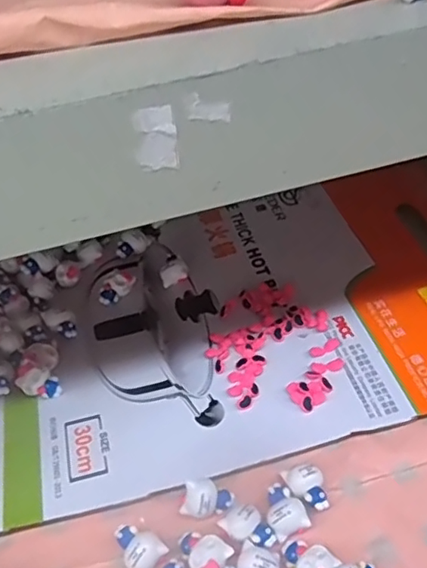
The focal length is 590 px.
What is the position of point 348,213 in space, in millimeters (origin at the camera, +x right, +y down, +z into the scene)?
(133, -69, 581)

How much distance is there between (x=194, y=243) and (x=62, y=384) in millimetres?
190

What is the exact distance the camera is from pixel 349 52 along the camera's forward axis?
0.778ft

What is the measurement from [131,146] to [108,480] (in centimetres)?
25.1

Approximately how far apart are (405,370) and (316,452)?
0.10 m

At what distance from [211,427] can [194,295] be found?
0.464 ft

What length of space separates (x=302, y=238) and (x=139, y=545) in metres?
0.32

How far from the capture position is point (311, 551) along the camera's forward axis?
34.7cm

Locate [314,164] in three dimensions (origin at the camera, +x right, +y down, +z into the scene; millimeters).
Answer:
(45, -53, 265)

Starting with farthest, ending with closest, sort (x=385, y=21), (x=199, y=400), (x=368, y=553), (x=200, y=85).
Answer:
(x=199, y=400)
(x=368, y=553)
(x=385, y=21)
(x=200, y=85)

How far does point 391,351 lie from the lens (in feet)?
1.49

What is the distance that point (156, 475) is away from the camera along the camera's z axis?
0.40 metres

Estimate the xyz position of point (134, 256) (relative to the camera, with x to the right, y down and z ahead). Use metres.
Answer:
(-0.075, -0.025, 0.558)

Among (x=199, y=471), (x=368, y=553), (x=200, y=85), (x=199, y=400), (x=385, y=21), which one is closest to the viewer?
(x=200, y=85)

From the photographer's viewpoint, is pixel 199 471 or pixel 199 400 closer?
pixel 199 471

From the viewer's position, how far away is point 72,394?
45.2cm

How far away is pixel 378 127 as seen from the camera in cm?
26.2

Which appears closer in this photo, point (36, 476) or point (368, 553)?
point (368, 553)

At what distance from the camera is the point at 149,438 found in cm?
41.9

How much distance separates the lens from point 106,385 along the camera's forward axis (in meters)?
0.46

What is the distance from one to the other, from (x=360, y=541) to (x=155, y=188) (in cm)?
26.1

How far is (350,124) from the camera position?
0.845 feet

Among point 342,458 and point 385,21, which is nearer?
point 385,21
